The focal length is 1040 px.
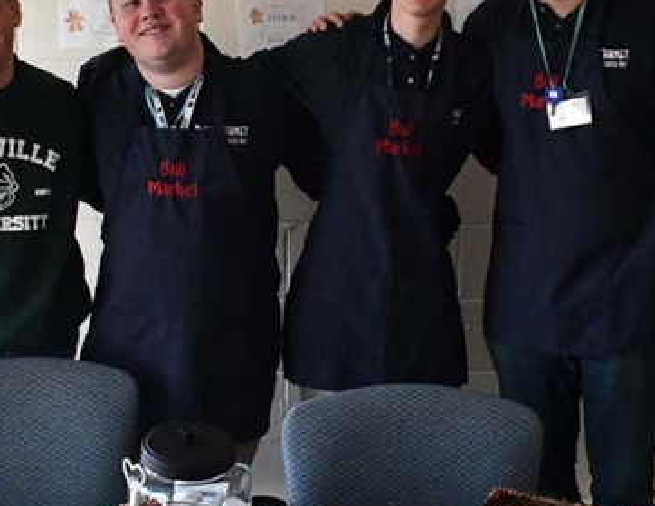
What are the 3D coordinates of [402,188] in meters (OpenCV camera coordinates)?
(0.16, -0.13, 2.18)

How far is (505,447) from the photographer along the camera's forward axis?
179 centimetres

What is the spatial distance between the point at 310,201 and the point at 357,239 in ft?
1.40

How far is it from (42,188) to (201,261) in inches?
14.4

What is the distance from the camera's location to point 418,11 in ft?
6.95

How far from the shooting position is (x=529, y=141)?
7.26 feet

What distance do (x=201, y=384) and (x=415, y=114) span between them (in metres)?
0.71

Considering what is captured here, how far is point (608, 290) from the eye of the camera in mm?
2218

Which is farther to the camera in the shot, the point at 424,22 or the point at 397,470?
the point at 424,22

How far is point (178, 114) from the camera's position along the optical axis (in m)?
2.12

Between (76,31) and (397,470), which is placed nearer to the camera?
(397,470)

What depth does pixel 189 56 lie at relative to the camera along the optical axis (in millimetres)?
2111

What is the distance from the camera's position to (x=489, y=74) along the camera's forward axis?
2.27 metres

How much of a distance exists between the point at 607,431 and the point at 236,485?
111 cm

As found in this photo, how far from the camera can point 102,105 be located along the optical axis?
2171 mm

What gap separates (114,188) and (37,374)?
0.45 metres

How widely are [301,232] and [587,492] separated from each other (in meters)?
1.08

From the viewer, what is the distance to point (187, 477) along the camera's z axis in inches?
53.4

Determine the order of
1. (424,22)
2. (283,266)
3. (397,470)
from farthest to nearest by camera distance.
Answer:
(283,266) > (424,22) > (397,470)

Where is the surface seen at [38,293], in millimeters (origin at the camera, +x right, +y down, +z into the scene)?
(-597, 84, 2139)

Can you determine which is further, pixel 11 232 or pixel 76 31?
pixel 76 31

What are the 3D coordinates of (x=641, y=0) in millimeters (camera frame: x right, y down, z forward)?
(645, -519, 2180)

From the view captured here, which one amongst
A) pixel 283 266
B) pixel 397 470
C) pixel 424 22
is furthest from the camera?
pixel 283 266
